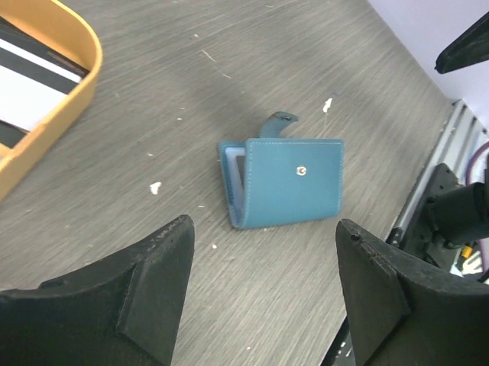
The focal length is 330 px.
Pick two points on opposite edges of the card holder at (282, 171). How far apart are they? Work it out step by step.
True size ≈ 10.7 cm
Opposite edges: (223, 176), (342, 159)
Size in pixels = √((342 − 223)² + (176 − 159)²) = 120 px
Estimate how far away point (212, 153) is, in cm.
28.4
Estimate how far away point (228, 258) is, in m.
0.26
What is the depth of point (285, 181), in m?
0.26
